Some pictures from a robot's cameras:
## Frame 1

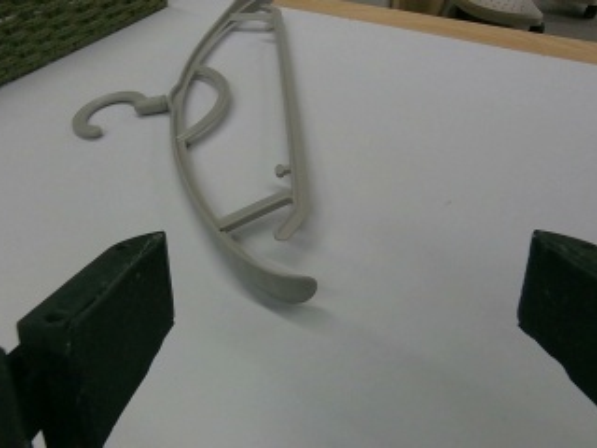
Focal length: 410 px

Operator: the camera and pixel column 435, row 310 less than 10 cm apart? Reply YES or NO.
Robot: NO
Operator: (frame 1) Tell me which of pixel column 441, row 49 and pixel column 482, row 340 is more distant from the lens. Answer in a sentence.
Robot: Between pixel column 482, row 340 and pixel column 441, row 49, the one that lies farther from the camera is pixel column 441, row 49.
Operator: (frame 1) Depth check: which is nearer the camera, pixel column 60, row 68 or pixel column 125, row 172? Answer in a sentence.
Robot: Looking at pixel column 60, row 68 and pixel column 125, row 172, what sits nearer the lens is pixel column 125, row 172.
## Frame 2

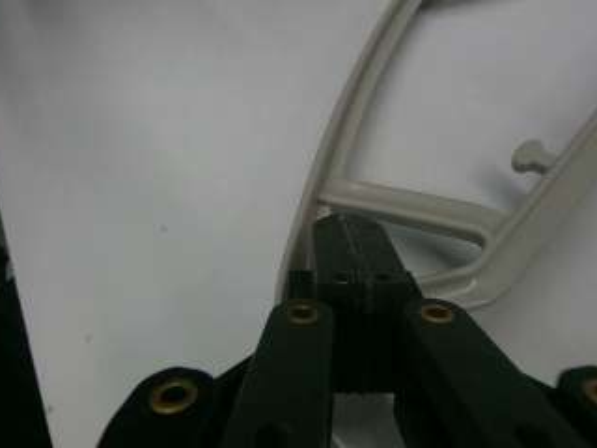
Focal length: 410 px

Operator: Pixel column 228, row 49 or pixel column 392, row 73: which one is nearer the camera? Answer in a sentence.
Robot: Between pixel column 228, row 49 and pixel column 392, row 73, the one that comes first in depth is pixel column 392, row 73.
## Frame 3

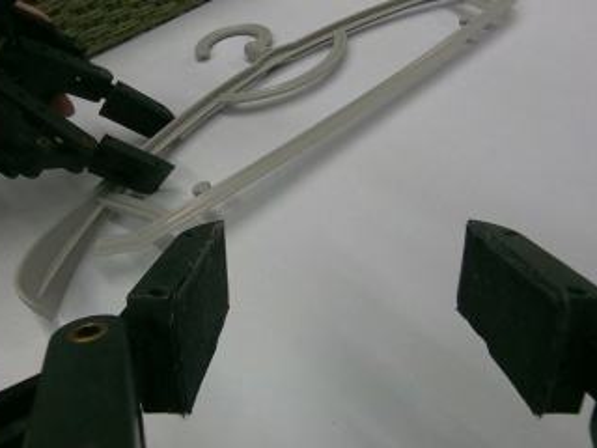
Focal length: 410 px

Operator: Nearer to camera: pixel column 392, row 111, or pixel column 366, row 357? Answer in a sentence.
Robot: Comparing pixel column 392, row 111 and pixel column 366, row 357, the smaller distance from the camera belongs to pixel column 366, row 357.
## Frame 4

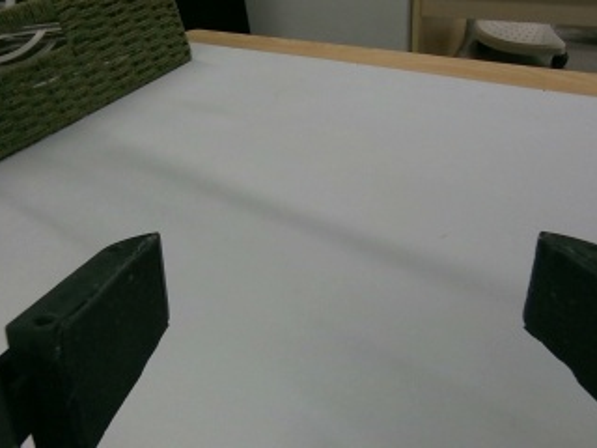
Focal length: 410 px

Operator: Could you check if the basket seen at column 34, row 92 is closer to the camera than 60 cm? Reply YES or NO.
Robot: YES
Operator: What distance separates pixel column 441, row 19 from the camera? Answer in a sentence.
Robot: Along the camera's viewing axis, pixel column 441, row 19 is 155.0 cm out.
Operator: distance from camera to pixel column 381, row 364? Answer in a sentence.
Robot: The depth of pixel column 381, row 364 is 20.3 cm.
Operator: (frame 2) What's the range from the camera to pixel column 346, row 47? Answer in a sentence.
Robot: Pixel column 346, row 47 has a depth from the camera of 16.4 cm.
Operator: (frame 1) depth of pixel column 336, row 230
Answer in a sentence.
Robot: The z-distance from the camera to pixel column 336, row 230 is 24.3 cm.
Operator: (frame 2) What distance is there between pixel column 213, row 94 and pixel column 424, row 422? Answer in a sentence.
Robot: The vector from pixel column 213, row 94 to pixel column 424, row 422 has a length of 14.6 cm.
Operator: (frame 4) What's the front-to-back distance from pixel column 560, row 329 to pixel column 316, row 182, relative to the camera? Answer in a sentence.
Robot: Subtracting the depth of pixel column 560, row 329 from that of pixel column 316, row 182 gives 23.3 cm.
